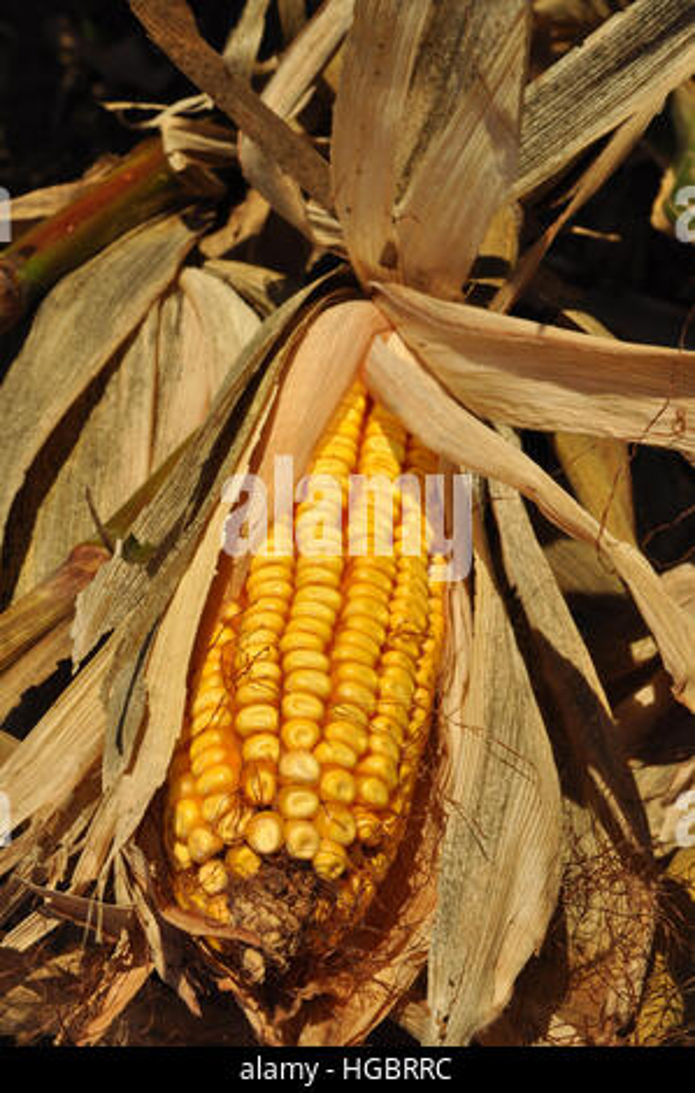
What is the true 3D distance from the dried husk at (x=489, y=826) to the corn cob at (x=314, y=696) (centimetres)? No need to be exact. roughly 7 cm
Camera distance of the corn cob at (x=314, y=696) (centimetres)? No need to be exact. The corn cob at (x=314, y=696) sits about 49 cm away.
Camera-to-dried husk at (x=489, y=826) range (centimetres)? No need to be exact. I'd estimate 50 cm.
